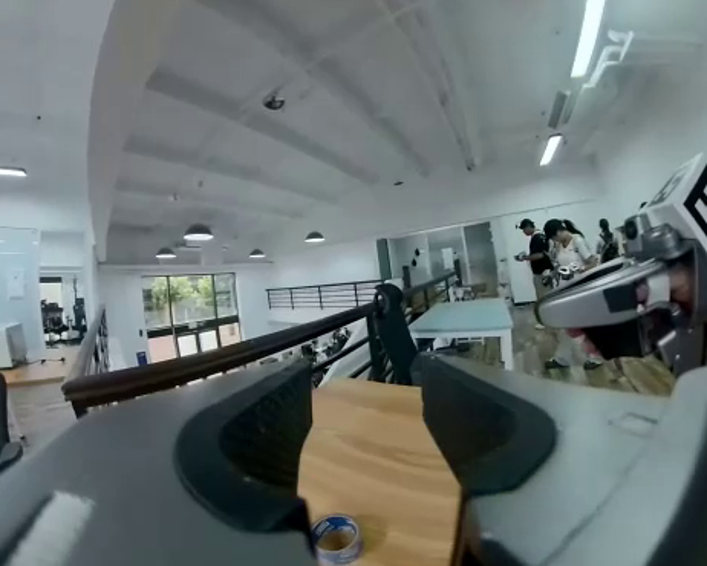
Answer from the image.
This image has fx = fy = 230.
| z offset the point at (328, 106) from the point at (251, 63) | 0.97 m. |
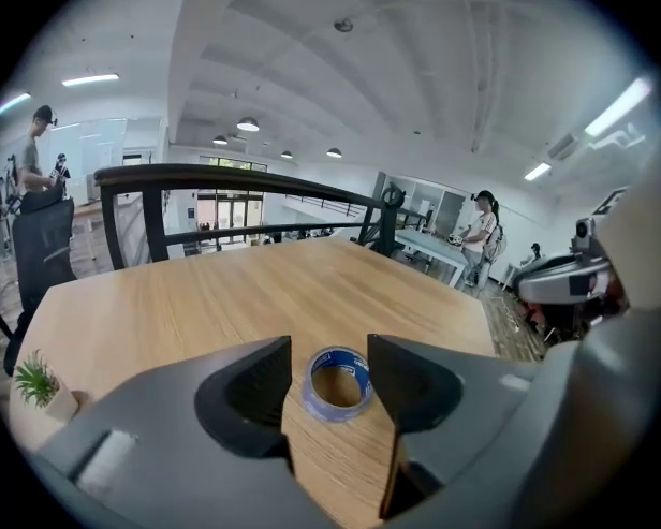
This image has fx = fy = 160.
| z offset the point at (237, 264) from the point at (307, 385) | 0.28 m. |
